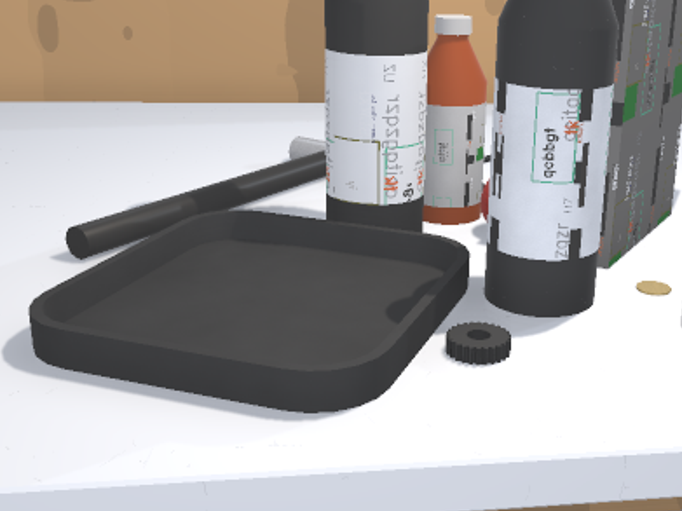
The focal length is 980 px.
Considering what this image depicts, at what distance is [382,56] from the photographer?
2.267ft

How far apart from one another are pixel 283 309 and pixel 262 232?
0.449 ft

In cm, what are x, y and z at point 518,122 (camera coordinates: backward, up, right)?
(-59.5, 8.2, 11.0)

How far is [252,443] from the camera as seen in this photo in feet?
1.60

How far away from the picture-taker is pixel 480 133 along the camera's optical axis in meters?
0.80

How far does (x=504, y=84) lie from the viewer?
59.8 cm

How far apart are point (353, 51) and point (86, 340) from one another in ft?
0.91

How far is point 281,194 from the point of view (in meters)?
0.89

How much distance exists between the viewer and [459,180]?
0.80 metres

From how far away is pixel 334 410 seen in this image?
20.33 inches

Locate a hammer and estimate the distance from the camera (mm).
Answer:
[199, 201], 805 mm

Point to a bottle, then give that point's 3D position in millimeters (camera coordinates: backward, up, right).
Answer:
[375, 56], at (-691, 141, 25)

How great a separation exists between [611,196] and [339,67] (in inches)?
8.58

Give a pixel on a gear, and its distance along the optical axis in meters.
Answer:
(478, 342), 0.569 meters

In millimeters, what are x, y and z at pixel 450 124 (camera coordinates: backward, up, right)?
(-782, 106, 89)

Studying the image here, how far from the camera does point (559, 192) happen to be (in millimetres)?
600

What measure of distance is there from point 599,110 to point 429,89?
0.703 feet
